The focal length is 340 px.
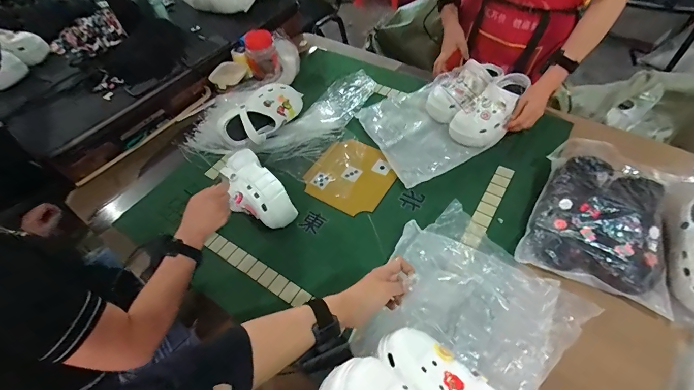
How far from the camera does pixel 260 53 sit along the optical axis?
41.55 inches

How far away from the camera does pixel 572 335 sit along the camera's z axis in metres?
0.558

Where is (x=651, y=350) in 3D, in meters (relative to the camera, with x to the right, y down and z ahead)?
(0.521, 0.266, 0.585)

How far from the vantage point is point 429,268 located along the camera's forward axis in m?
0.654

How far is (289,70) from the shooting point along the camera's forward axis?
3.567 ft

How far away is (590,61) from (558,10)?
144.2 centimetres

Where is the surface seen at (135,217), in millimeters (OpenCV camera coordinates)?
(-515, 55, 833)

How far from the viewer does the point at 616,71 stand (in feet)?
6.217

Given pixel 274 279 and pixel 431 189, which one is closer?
pixel 274 279

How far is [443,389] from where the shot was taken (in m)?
0.406

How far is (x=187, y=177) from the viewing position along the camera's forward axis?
0.878 m

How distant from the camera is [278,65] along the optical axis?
107.7cm

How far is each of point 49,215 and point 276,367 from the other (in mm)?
785

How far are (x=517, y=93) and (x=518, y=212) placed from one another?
0.318 metres

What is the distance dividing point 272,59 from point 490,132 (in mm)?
685

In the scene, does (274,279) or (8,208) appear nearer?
(274,279)

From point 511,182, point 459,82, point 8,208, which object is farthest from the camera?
point 8,208

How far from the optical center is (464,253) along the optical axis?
2.286 feet

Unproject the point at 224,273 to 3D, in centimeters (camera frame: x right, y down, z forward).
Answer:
(-25.3, 16.4, 71.0)

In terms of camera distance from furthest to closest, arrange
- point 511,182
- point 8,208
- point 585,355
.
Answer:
point 8,208 → point 511,182 → point 585,355

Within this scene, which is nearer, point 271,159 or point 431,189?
point 431,189

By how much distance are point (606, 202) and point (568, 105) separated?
535 mm

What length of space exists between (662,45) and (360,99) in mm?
1788
